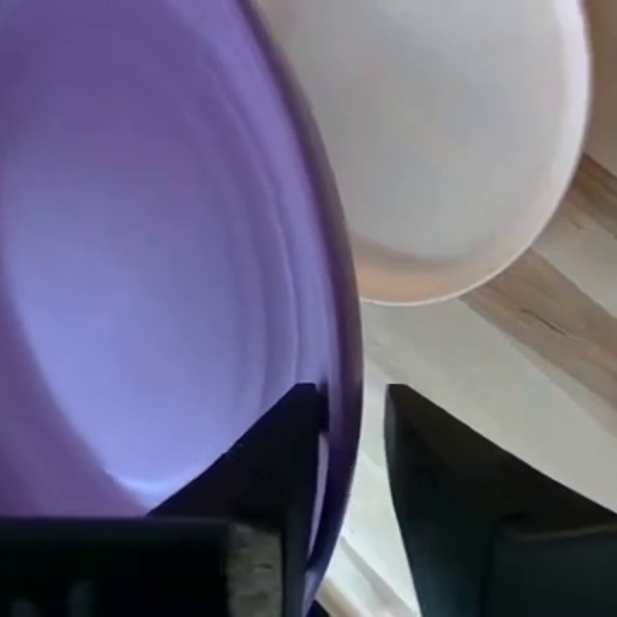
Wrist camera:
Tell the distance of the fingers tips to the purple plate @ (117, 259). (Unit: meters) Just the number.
0.085
